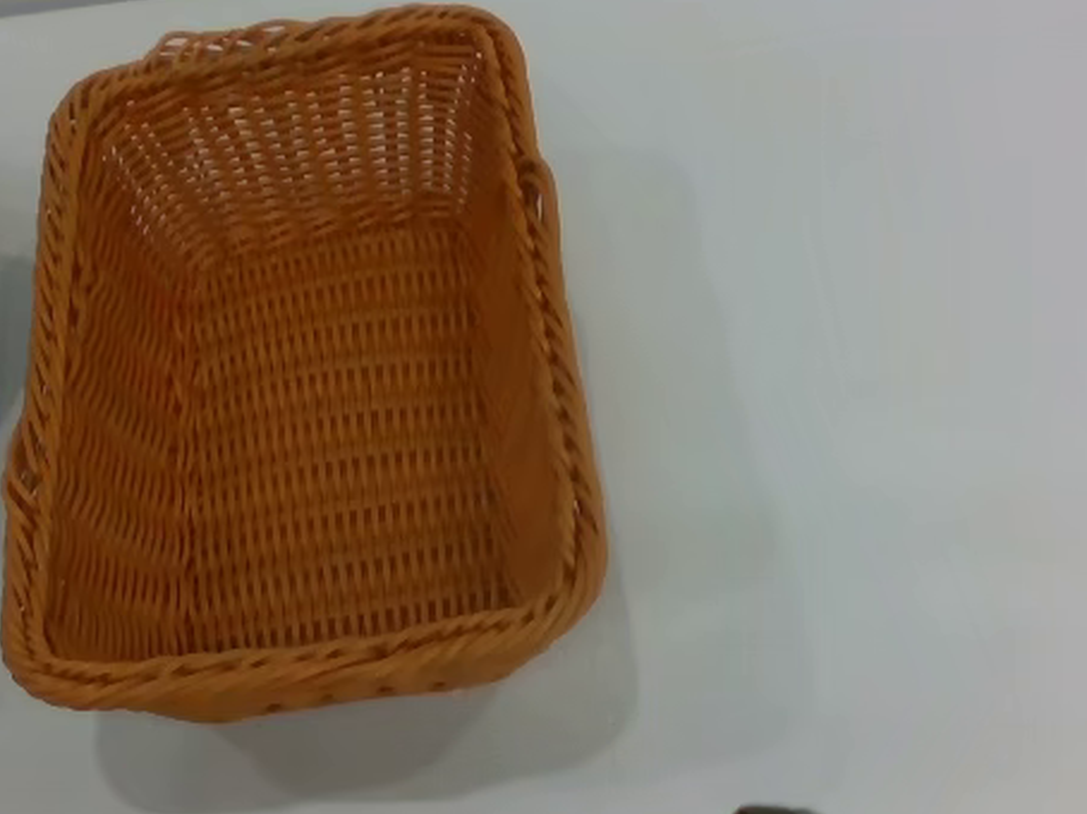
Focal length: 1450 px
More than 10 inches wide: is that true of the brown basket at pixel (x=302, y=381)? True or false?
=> false
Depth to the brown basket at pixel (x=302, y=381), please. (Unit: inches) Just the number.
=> 23
